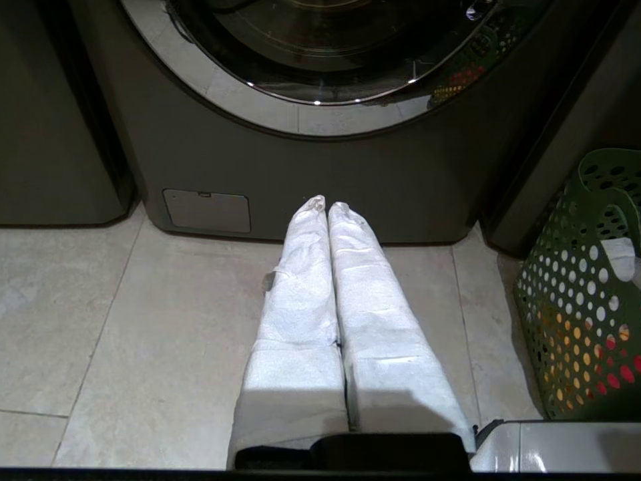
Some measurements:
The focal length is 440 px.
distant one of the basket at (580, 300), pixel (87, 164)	pixel (87, 164)
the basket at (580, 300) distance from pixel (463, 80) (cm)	33.6
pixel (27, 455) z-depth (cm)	64.2
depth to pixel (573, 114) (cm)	66.6
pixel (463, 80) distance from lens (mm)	610
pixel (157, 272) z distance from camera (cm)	85.4
